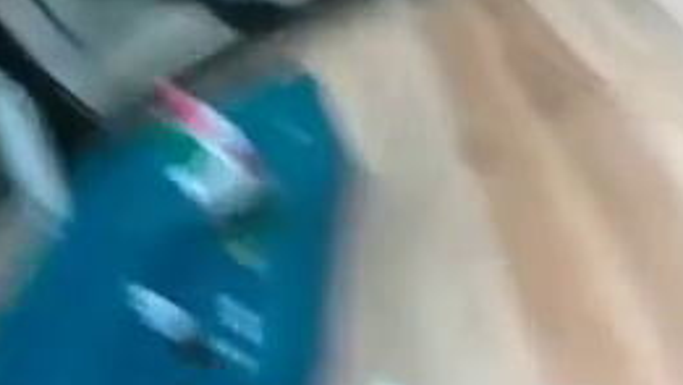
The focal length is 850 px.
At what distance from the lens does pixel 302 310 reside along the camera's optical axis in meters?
0.389

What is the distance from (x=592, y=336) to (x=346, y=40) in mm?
387

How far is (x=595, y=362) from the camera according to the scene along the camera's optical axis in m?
0.324

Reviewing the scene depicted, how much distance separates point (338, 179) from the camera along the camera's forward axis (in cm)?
48.3

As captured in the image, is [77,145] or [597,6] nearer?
[597,6]

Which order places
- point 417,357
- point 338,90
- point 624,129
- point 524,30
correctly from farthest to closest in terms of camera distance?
1. point 338,90
2. point 524,30
3. point 624,129
4. point 417,357

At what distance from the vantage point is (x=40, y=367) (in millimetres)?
472

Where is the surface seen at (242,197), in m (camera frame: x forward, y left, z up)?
(0.398, 0.046, -0.003)

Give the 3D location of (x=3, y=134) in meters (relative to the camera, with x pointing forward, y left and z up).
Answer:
(0.714, 0.283, 0.047)

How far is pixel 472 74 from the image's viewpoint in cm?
53.7

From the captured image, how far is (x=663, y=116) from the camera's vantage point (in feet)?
1.360

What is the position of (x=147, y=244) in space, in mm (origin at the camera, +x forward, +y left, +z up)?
(591, 135, -37)

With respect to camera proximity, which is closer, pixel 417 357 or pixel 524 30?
pixel 417 357

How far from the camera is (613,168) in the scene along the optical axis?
1.330 feet

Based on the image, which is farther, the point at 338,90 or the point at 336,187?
the point at 338,90

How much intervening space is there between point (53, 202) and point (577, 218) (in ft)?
1.520

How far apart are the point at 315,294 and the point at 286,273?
3.1cm

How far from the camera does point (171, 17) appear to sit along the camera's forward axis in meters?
0.753

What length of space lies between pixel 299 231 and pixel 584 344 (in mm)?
146

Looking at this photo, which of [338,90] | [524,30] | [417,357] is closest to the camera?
[417,357]

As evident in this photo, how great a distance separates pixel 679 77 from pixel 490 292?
15.0 cm

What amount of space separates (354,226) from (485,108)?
0.339ft

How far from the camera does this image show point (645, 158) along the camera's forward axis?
1.307ft
